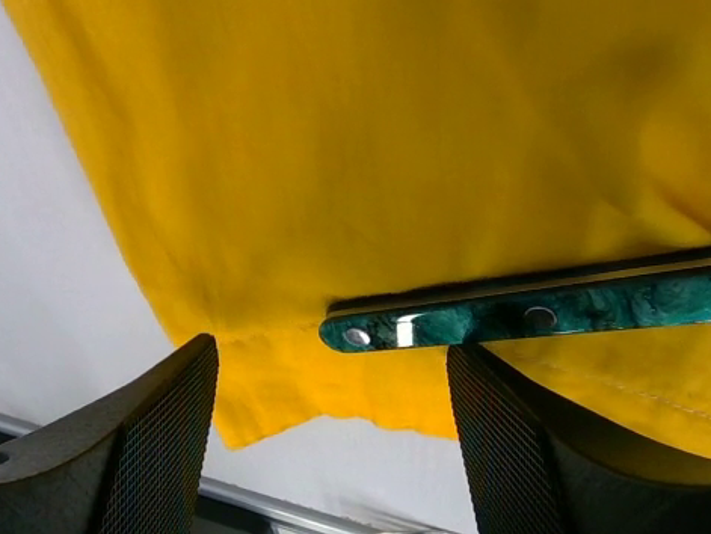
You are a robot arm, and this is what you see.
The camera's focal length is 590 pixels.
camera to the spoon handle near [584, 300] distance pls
About 118 mm

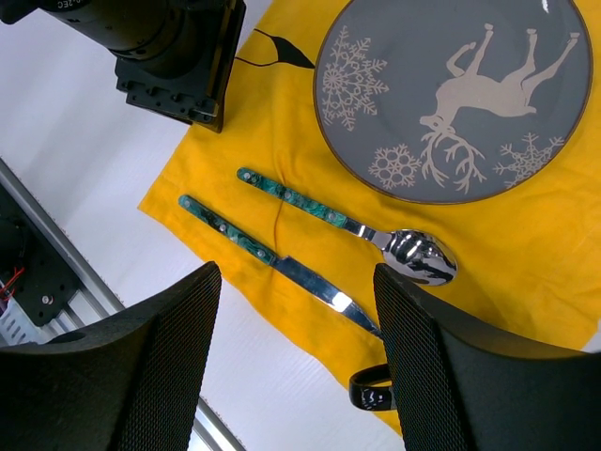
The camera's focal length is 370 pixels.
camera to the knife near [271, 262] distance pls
About 337 mm

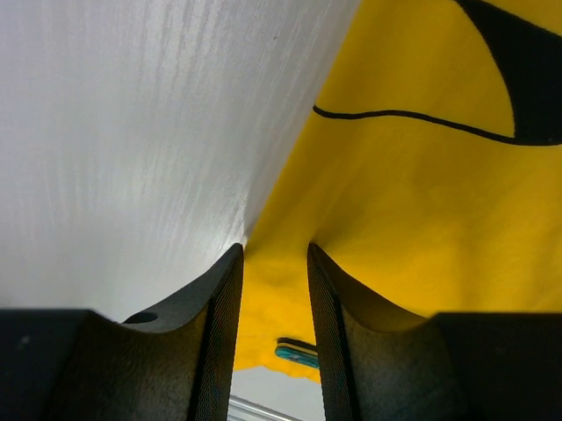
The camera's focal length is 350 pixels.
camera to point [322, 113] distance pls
About 102 mm

